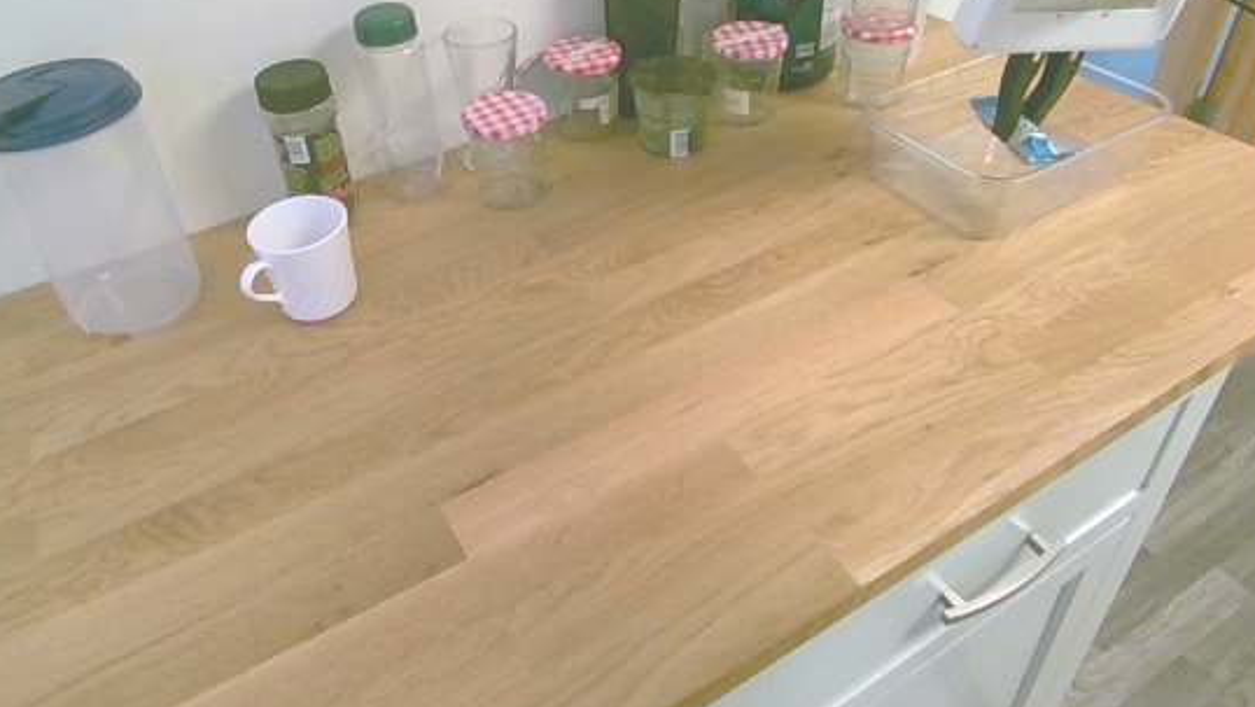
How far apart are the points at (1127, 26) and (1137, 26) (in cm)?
1.0
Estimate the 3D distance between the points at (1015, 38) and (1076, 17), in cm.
5.3
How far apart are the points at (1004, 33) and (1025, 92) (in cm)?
8.1
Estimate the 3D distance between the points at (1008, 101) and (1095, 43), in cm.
8.2
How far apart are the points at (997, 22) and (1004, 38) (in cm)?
2.0
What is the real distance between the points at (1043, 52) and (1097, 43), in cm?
4.5
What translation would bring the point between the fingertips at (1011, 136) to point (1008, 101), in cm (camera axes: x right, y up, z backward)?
-1.7, 2.8, 3.0
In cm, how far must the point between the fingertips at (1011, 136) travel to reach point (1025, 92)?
5.8
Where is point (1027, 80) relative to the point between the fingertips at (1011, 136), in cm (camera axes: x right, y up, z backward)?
-1.1, 4.3, 5.4
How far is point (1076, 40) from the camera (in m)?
0.783
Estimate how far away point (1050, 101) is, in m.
0.830
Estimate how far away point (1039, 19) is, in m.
0.761
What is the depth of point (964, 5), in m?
0.762
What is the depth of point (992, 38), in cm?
76.3
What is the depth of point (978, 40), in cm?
76.1
